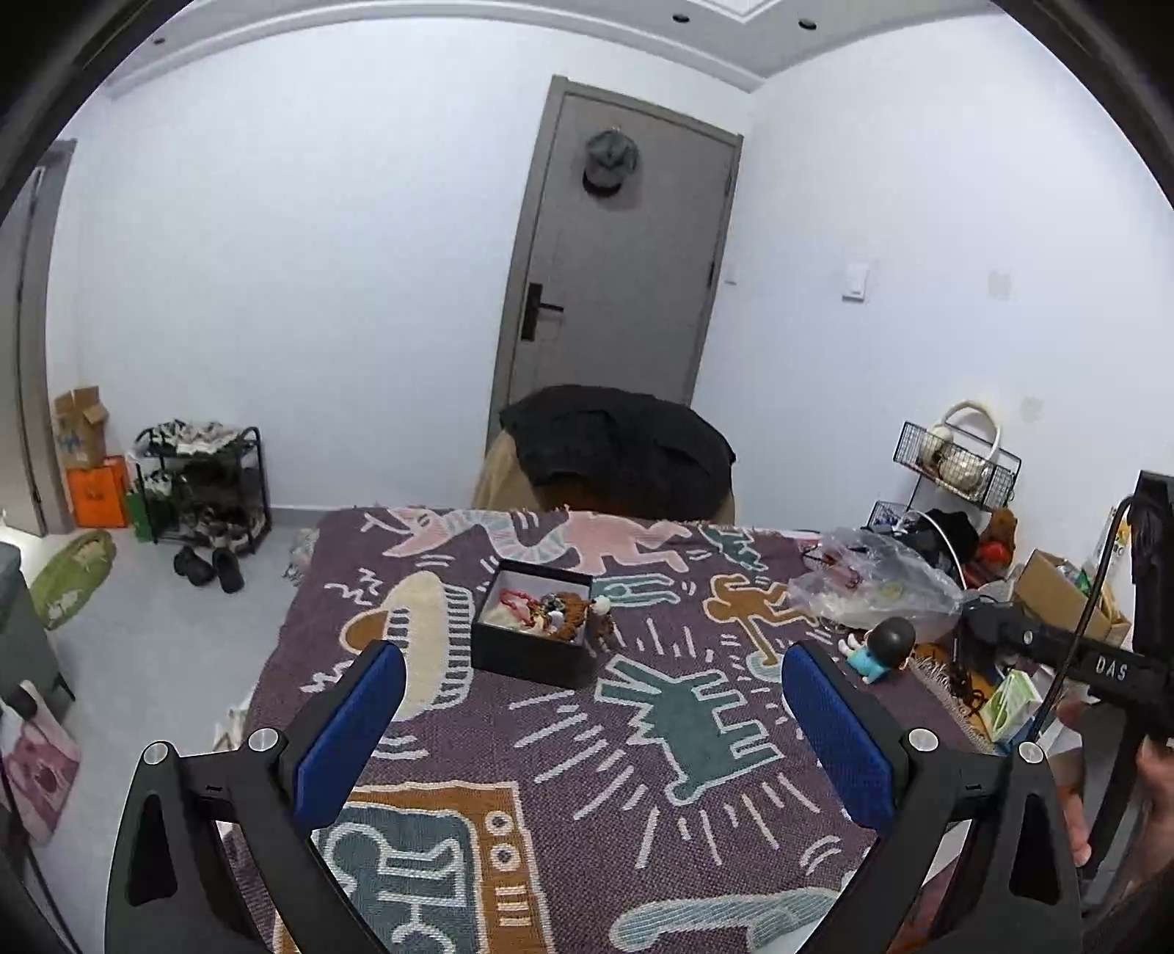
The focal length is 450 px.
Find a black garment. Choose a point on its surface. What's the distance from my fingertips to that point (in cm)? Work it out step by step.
Where the fingertips would meet: pixel (589, 628), depth ≈ 13.1 cm
Black garment: pixel (646, 452), depth ≈ 89.9 cm
Forward = object depth − fingertip depth = 89.9 − 13.1 = 76.8 cm
Right of the fingertips ≈ 11.1 cm
Down from the fingertips ≈ -15.1 cm
Straight-line distance = √(forward² + right² + down²) = √(76.8² + 11.1² + (-15.1)²) = 79.1 cm
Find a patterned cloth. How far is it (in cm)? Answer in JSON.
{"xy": [662, 809], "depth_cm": 30.0}
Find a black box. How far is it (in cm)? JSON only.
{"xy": [499, 650], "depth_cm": 39.6}
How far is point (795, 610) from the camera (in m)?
0.591
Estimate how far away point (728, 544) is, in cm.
73.1
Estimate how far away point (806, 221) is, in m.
1.200
